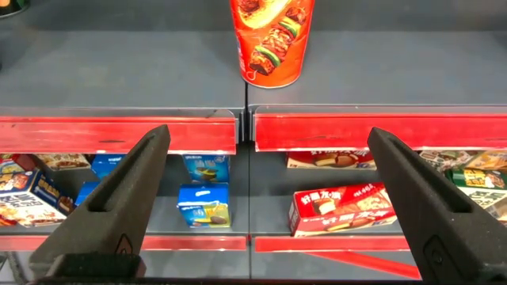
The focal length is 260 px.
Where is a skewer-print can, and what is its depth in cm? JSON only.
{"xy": [272, 39], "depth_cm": 24.5}
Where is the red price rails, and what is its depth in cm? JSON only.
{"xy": [119, 130], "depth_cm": 26.5}
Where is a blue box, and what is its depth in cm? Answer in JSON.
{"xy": [201, 207], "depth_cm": 47.5}
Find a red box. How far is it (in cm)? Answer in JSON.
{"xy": [344, 210], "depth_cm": 49.0}
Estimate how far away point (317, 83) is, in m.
0.288
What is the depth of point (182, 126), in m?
0.267
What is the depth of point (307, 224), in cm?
50.1
